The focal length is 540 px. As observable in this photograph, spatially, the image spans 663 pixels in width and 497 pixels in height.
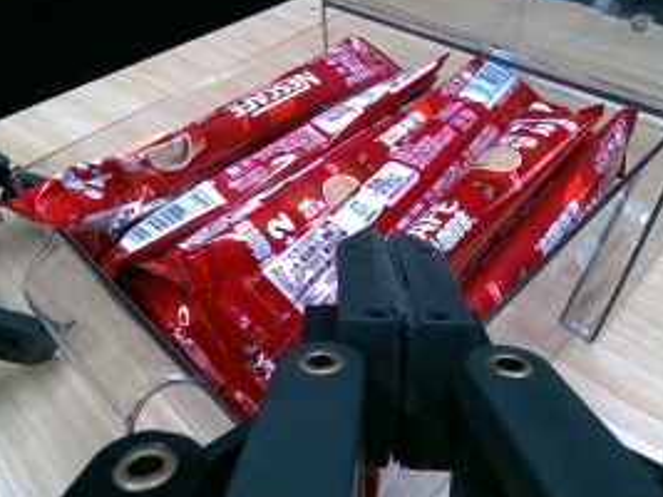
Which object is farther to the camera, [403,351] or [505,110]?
[505,110]

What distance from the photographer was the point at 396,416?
8.5 centimetres

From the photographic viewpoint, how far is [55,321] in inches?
5.58

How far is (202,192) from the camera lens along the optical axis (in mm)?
167

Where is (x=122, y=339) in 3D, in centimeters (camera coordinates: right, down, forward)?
(-5.0, 2.2, 12.8)

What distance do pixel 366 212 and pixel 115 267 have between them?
71mm

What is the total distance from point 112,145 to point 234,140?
5.0 cm

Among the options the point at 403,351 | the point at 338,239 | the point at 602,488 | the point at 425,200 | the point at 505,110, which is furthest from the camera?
the point at 505,110

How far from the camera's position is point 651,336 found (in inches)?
9.14

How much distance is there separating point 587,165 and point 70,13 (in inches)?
34.39

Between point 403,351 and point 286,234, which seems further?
point 286,234

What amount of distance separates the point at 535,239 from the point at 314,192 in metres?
0.060

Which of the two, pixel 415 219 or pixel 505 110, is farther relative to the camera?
pixel 505 110

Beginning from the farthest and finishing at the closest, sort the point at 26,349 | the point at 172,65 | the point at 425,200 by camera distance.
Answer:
1. the point at 172,65
2. the point at 26,349
3. the point at 425,200

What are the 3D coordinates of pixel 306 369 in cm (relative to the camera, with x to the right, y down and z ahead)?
(-0.3, 1.6, 7.2)

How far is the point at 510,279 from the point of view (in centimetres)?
13.3

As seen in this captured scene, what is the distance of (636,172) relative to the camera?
15.3cm

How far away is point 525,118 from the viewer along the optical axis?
180mm

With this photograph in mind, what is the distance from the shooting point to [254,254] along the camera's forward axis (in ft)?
0.439

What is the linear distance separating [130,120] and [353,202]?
10.3cm

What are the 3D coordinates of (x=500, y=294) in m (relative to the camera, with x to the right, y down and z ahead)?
(0.041, 0.011, 0.131)

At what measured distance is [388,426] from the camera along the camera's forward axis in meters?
0.083
